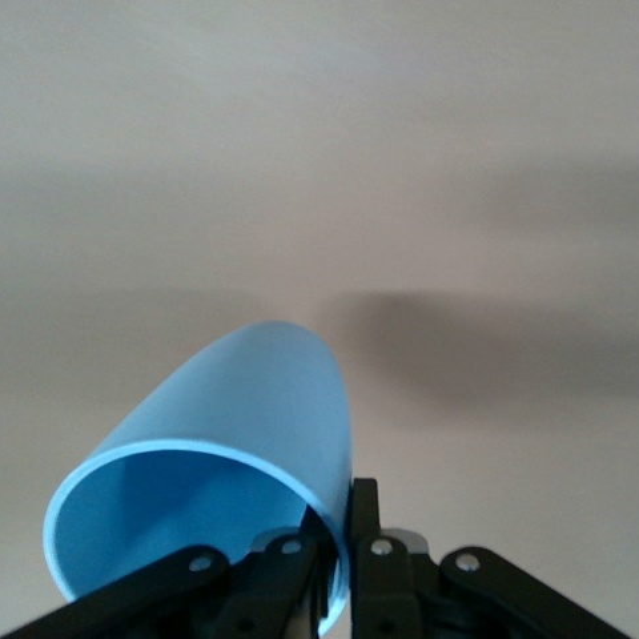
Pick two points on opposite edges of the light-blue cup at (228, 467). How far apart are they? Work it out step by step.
True span ≈ 6.3 cm
Opposite edges: (95, 450), (349, 483)
Span in the image = √((349 - 95)² + (483 - 450)²) = 256 px
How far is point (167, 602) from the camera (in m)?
0.10
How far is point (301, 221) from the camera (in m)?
0.28
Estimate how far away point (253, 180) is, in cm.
27.3
